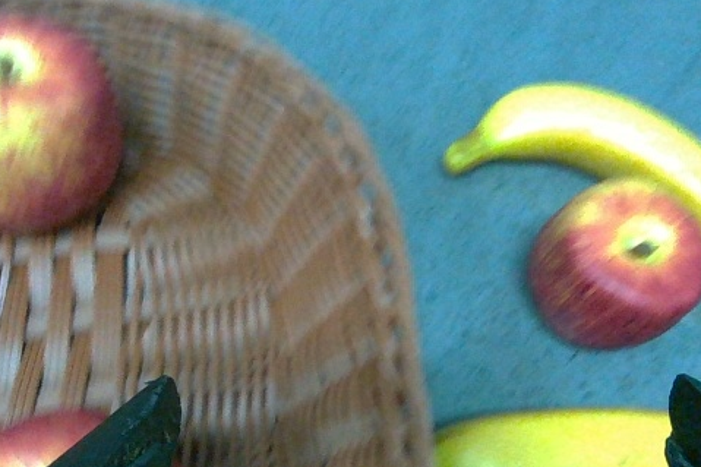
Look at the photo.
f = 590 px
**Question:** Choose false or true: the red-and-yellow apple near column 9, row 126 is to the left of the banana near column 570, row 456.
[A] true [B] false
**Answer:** [A] true

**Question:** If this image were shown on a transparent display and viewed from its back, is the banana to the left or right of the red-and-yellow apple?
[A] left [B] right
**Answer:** [A] left

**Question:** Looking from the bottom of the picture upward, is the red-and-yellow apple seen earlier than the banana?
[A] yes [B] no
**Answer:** [B] no

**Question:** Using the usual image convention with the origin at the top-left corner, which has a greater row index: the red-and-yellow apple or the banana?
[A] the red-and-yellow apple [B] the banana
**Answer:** [B] the banana

